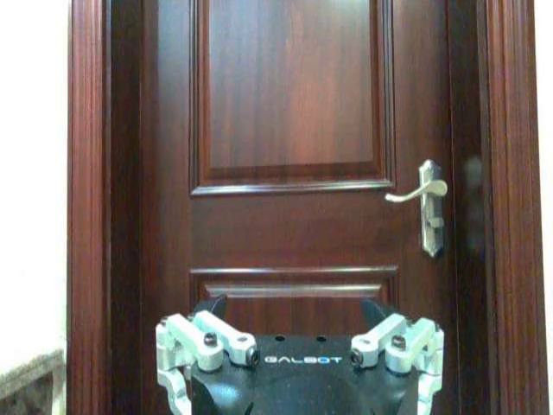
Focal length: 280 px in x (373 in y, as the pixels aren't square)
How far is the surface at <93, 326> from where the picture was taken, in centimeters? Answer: Maybe 50.7 cm.
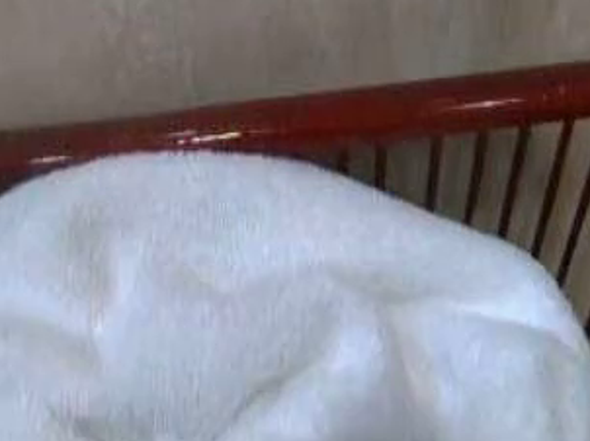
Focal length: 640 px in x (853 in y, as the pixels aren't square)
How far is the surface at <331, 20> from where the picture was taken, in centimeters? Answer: Maybe 23.6 cm.
